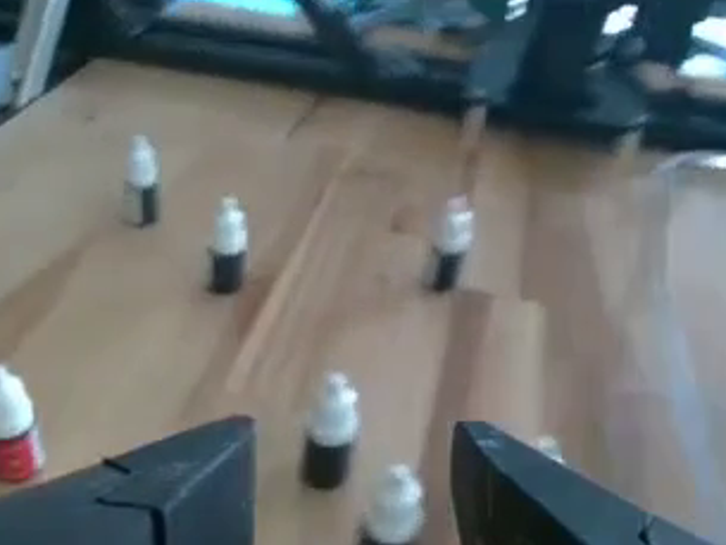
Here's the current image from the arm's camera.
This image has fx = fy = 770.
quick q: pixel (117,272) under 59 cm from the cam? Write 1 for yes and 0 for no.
1
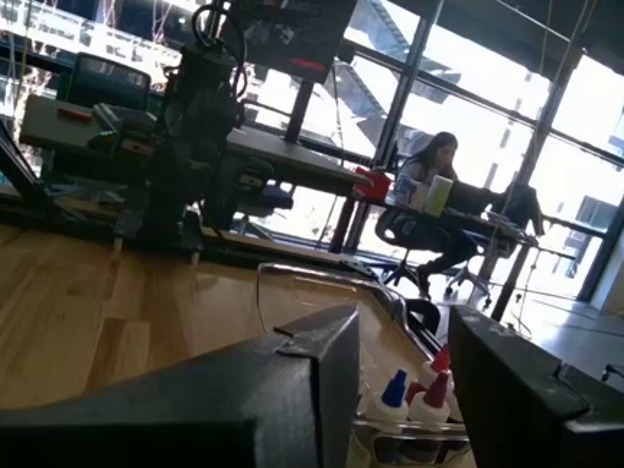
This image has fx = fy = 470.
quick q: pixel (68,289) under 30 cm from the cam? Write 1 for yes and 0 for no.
0
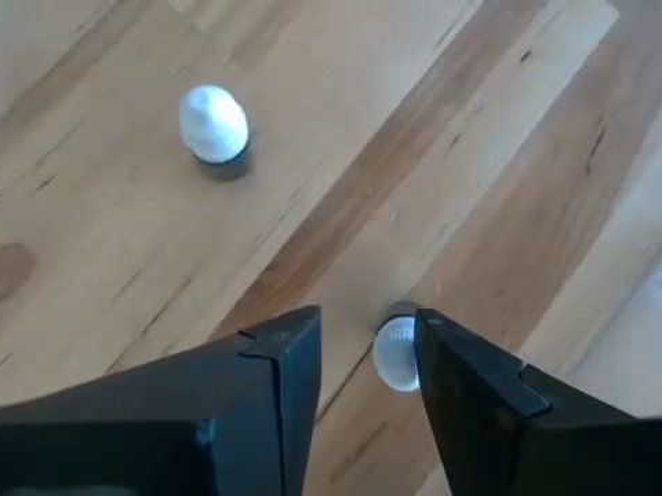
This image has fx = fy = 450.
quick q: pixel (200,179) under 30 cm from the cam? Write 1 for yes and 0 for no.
1
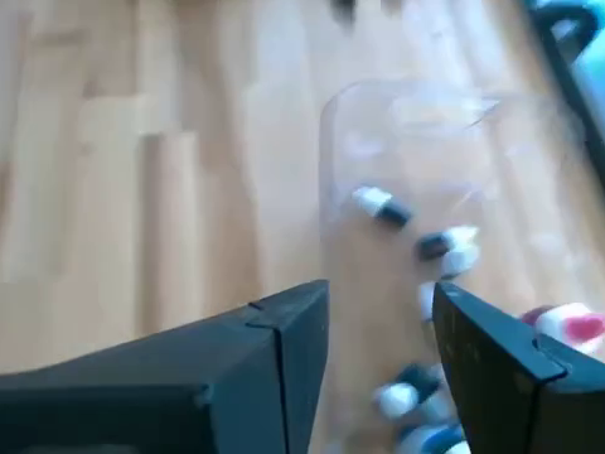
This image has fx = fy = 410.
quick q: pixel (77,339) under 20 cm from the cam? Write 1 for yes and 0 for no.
0
